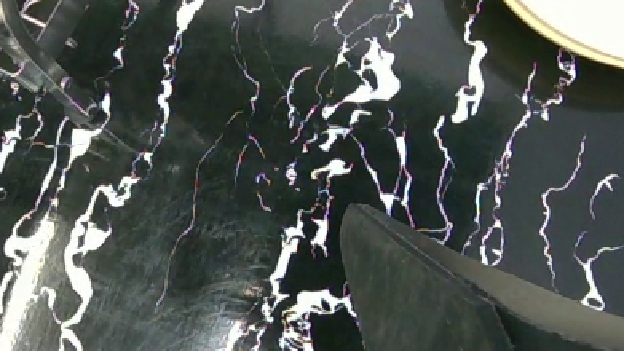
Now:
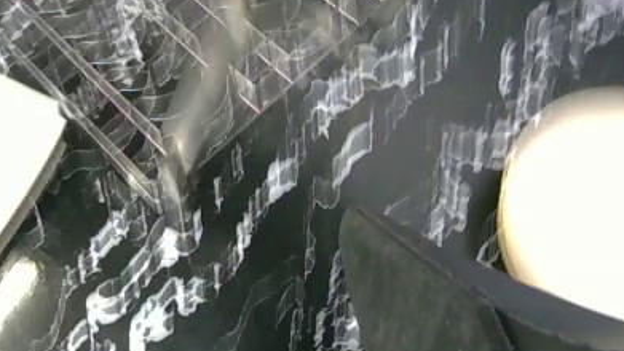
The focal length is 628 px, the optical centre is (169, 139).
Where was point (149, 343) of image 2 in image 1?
[87, 255]
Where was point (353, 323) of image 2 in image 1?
[329, 139]
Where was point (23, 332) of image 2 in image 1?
out of view
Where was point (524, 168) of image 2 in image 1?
out of view
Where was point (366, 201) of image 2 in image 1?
out of view
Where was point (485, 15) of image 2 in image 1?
out of view
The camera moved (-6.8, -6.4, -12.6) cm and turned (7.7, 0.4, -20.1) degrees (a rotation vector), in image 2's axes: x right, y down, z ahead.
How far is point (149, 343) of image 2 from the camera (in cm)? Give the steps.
Same point in image 1: (87, 255)
Lens distortion: small
Corrected for the turn = (87, 255) rotated by (-7.7, -0.4, 20.1) degrees = (29, 306)
Disparity in x = 29 - 149 = -120 px
Pixels from centre = 29 - 169 = -140 px
Depth = (focal length * move right - pixels from centre * move ahead) / disparity = (628 * (-6.8) - (-140) * (-12.6)) / (-120) = (-4270.4 - 1764) / (-120) = -6034.4 / (-120) = 50.3 cm
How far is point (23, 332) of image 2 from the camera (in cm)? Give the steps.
Same point in image 1: out of view, so can't triangulate
Depth by eye ≈ 50.8 cm
